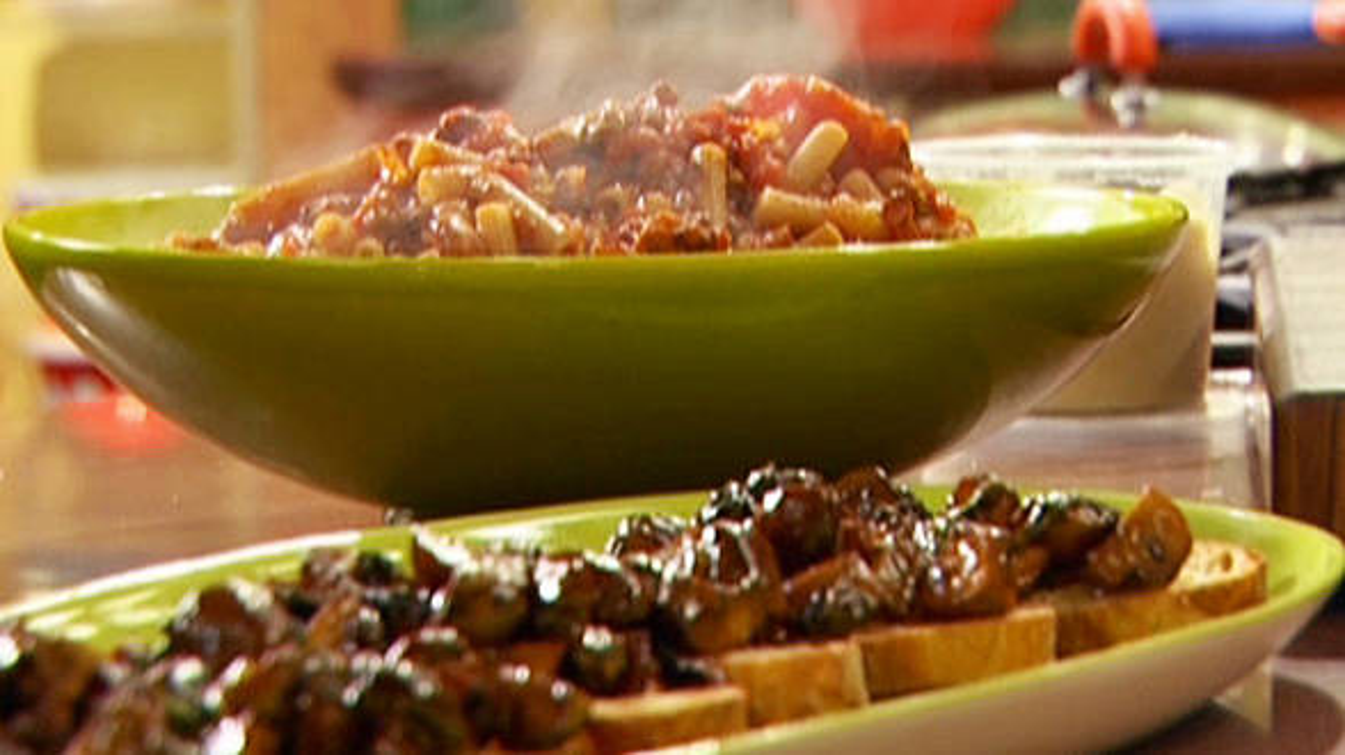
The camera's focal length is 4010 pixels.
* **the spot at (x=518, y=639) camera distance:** 0.937 m.
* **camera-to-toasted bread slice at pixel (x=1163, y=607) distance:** 1.014 m.
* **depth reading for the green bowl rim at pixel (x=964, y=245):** 1.151 m.
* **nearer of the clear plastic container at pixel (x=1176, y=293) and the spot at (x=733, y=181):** The spot at (x=733, y=181).
